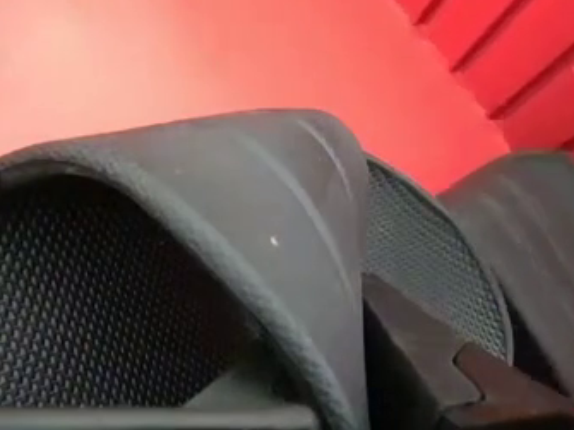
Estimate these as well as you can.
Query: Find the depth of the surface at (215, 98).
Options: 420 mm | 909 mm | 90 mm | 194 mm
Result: 194 mm
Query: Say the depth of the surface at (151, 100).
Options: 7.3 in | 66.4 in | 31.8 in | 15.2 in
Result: 7.3 in
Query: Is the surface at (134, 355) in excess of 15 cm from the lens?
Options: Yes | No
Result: No
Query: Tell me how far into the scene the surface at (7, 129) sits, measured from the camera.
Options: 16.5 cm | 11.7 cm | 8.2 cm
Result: 16.5 cm
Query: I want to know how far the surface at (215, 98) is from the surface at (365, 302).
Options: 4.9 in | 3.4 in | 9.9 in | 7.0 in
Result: 4.9 in
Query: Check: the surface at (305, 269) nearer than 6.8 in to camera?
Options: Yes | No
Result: Yes
